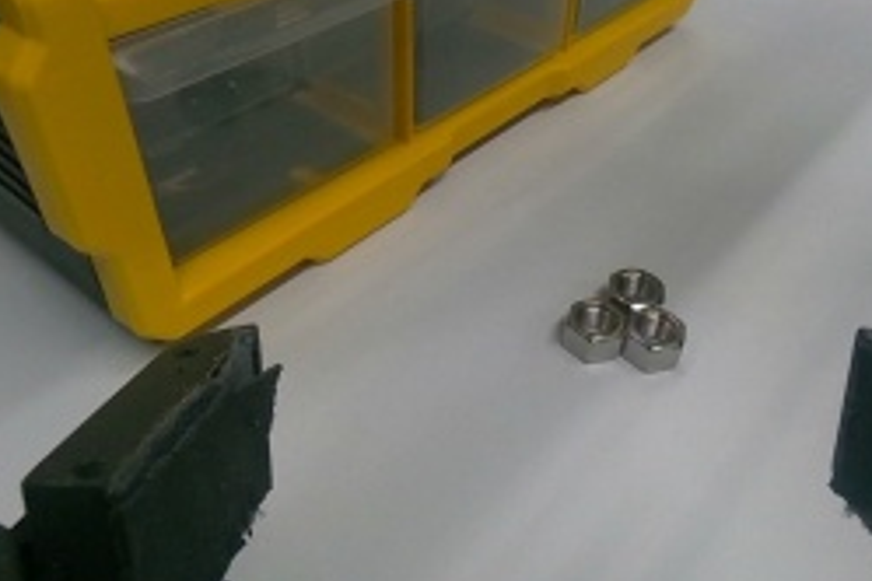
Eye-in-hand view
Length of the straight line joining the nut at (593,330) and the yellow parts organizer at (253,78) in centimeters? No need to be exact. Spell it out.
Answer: Fourteen centimetres.
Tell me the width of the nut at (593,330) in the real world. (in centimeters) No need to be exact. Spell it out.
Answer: Two centimetres.
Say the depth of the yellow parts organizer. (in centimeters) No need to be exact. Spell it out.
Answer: Twenty-five centimetres.
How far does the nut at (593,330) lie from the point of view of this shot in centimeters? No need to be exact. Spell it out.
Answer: Twenty-seven centimetres.
